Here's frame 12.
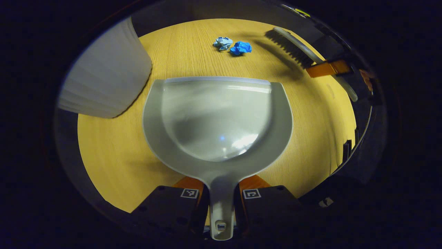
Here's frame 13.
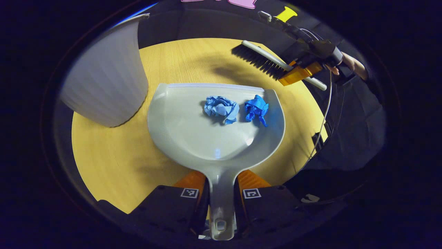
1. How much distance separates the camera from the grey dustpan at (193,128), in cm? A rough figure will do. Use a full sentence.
Seen from the camera, the grey dustpan at (193,128) lies at a depth of 16 cm.
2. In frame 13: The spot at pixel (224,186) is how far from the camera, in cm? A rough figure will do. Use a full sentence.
From the lens, the spot at pixel (224,186) is about 10 cm away.
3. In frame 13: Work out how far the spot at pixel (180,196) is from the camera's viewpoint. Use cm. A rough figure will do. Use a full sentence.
The distance from the camera to the spot at pixel (180,196) is 6 cm.
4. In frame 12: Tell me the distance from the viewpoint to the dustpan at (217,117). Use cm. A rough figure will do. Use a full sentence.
The range from the camera to the dustpan at (217,117) is 16 cm.
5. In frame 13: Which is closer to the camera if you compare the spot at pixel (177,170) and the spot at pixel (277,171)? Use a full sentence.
Depth-wise, of the spot at pixel (177,170) and the spot at pixel (277,171), the nearer is the spot at pixel (177,170).
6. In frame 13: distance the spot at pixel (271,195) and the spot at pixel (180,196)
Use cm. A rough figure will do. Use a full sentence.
As the crow flies, the spot at pixel (271,195) to the spot at pixel (180,196) is 7 cm.
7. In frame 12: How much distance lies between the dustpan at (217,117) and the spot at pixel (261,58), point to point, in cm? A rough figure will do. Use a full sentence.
The vector from the dustpan at (217,117) to the spot at pixel (261,58) has a length of 19 cm.
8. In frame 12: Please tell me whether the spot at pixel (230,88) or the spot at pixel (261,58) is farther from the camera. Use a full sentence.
Of the spot at pixel (230,88) and the spot at pixel (261,58), the more distant from the viewpoint is the spot at pixel (261,58).
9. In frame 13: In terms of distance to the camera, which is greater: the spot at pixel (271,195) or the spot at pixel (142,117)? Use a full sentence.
Depth comparison of the spot at pixel (271,195) and the spot at pixel (142,117): the farther is the spot at pixel (142,117).
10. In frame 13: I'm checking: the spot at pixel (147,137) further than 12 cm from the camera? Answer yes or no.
yes
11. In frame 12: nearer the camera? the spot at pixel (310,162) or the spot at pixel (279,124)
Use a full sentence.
Of the spot at pixel (310,162) and the spot at pixel (279,124), the camera is closer to the spot at pixel (279,124).
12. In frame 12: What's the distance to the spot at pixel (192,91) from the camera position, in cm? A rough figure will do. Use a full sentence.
The depth of the spot at pixel (192,91) is 16 cm.
